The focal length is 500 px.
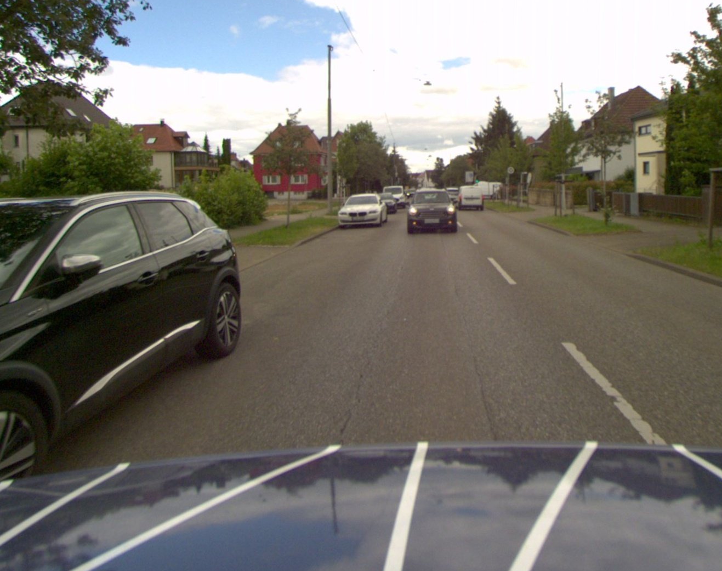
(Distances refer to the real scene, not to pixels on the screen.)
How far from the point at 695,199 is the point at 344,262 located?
12338 mm

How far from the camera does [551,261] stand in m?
11.1

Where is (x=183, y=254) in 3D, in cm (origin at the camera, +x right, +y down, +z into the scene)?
(-155, -31, 472)

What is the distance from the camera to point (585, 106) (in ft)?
50.2

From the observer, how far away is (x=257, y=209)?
24.2m

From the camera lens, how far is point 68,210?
1653 cm

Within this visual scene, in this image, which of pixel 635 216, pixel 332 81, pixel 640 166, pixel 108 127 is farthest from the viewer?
pixel 640 166

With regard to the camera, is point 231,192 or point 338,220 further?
point 338,220

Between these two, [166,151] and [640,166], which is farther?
[166,151]

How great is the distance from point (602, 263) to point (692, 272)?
2.03 m

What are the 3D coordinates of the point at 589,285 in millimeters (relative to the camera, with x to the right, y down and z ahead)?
(3943, 19, 8302)

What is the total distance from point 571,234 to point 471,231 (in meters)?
3.90

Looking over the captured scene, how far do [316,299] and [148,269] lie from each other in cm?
430

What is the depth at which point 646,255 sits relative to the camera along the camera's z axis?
10.6m

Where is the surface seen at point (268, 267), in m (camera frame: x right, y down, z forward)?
(-2.06, -0.47, 12.13)

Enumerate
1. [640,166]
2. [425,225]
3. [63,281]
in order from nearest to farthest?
1. [63,281]
2. [425,225]
3. [640,166]

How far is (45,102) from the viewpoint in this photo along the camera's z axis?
246 inches

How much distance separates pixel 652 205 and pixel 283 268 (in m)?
15.4

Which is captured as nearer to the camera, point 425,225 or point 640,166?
point 425,225

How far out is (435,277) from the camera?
9.41 metres

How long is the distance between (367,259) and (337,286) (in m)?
3.13

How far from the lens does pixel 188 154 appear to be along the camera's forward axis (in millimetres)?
81192

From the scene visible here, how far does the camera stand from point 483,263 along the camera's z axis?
35.6 ft
